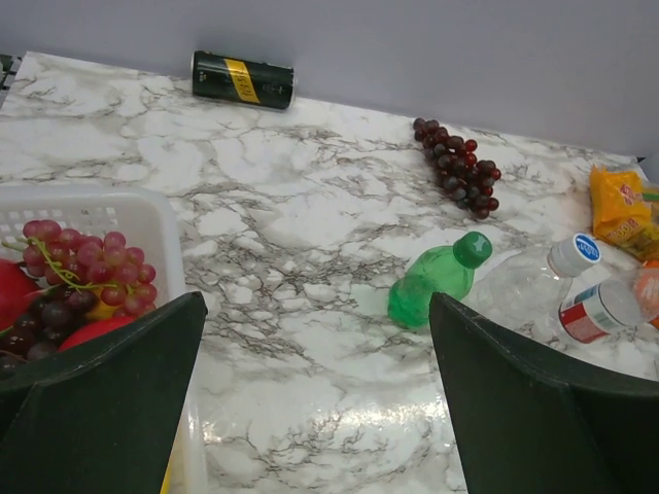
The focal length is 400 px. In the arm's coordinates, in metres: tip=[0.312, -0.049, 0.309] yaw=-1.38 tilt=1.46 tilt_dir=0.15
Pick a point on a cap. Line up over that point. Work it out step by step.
Cap: at (472, 249)
Where the gripper would land: (240, 431)
Error right in the picture ≈ 0.176 m
Error up in the picture ≈ 0.134 m
Picture right, in the arm's axes = (cos(yaw), sin(yaw)) = (cos(-1.38), sin(-1.38)) = (0.190, -0.982)
Picture up, in the arm's axes = (-sin(yaw), cos(yaw)) = (0.982, 0.190)
Move = error right × picture right + error up × picture up = 0.176 × (0.190, -0.982) + 0.134 × (0.982, 0.190) = (0.165, -0.147) m
New position = tip + move = (0.312, -0.049) + (0.165, -0.147) = (0.477, -0.196) m
Distance to move = √(0.165² + (-0.147)²) = 0.221 m
Lined up before moving (within 0.02 m)? 0.221 ≥ 0.02, so no
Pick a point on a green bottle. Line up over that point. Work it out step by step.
Green bottle: at (445, 268)
Where the gripper would land: (240, 431)
Error right in the picture ≈ 0.167 m
Error up in the picture ≈ 0.134 m
Picture right, in the arm's axes = (cos(yaw), sin(yaw)) = (cos(-1.38), sin(-1.38)) = (0.190, -0.982)
Picture up, in the arm's axes = (-sin(yaw), cos(yaw)) = (0.982, 0.190)
Move = error right × picture right + error up × picture up = 0.167 × (0.190, -0.982) + 0.134 × (0.982, 0.190) = (0.163, -0.139) m
New position = tip + move = (0.312, -0.049) + (0.163, -0.139) = (0.475, -0.188) m
Distance to move = √(0.163² + (-0.139)²) = 0.214 m
Lined up before moving (within 0.02 m)? 0.214 ≥ 0.02, so no
